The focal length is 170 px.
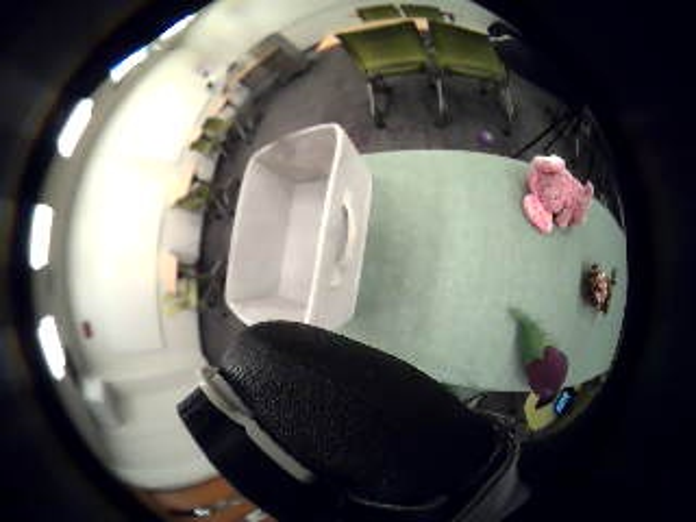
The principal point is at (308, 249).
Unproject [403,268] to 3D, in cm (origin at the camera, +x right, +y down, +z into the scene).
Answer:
(17.7, 3.5, 29.1)

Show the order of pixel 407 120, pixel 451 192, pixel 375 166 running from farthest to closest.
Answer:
pixel 407 120 → pixel 375 166 → pixel 451 192

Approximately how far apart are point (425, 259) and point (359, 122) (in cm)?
141.9

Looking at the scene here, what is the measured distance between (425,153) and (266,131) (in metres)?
2.227

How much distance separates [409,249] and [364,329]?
0.607ft

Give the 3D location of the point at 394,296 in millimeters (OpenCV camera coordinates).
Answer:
(162, 90, 293)

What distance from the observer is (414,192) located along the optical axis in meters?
0.287

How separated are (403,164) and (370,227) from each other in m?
0.155

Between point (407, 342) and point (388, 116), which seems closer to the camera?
point (407, 342)

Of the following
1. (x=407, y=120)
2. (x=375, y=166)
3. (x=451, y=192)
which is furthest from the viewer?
(x=407, y=120)

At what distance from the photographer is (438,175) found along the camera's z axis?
0.846 ft

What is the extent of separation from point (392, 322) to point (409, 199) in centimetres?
24.4

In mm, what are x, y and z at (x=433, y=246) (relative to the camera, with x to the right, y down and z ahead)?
(225, -6, 261)

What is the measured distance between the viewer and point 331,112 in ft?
4.345

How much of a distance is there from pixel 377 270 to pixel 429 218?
14.2cm

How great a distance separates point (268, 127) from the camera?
6.077 feet

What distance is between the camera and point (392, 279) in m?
0.300

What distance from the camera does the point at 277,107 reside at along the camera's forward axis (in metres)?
1.833

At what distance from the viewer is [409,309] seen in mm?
273

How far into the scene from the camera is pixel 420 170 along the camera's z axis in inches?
10.98

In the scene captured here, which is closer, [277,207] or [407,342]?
[407,342]

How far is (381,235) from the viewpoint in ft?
1.055

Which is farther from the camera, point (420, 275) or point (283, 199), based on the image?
point (283, 199)
